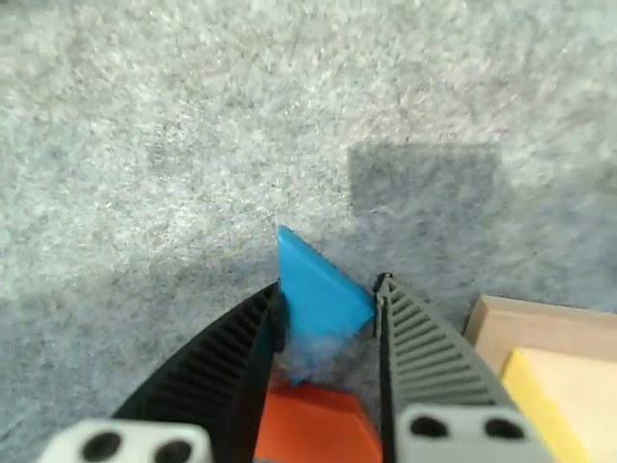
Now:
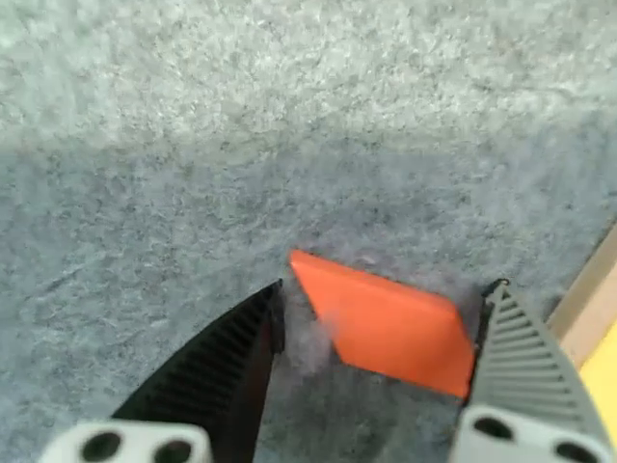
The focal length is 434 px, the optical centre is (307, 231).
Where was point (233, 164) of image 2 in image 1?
[125, 318]
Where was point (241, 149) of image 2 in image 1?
[128, 304]
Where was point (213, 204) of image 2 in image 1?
[117, 353]
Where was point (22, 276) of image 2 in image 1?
out of view
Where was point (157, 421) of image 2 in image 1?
on the gripper
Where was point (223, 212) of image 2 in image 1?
[127, 357]
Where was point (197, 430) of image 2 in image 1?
on the gripper
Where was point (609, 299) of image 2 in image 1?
hidden
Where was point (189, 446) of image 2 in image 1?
on the gripper
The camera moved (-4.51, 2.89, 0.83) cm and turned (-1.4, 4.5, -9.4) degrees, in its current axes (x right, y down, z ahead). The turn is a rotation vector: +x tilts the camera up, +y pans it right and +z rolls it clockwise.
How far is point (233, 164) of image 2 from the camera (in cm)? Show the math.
Same point in image 1: (125, 318)
Lens distortion: small
Corrected for the turn = (125, 318) rotated by (1.4, -4.5, 9.4) degrees = (73, 275)
Parallax in x = 73 - 233 = -160 px
Pixels from centre = 73 - 307 = -234 px
Depth = (focal length * move right - pixels from centre * move ahead) / parallax = (434 * (-4.51) - (-234) * 0.83) / (-160) = (-1957.34 - (-194.22)) / (-160) = -1763.12 / (-160) = 11.0 cm
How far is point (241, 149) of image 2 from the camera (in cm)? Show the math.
Same point in image 1: (128, 304)
Lens distortion: small
Corrected for the turn = (128, 304) rotated by (1.4, -4.5, 9.4) degrees = (78, 262)
Parallax in x = 78 - 241 = -163 px
Pixels from centre = 78 - 307 = -229 px
Depth = (focal length * move right - pixels from centre * move ahead) / parallax = (434 * (-4.51) - (-229) * 0.83) / (-163) = (-1957.34 - (-190.07)) / (-163) = -1767.27 / (-163) = 10.8 cm
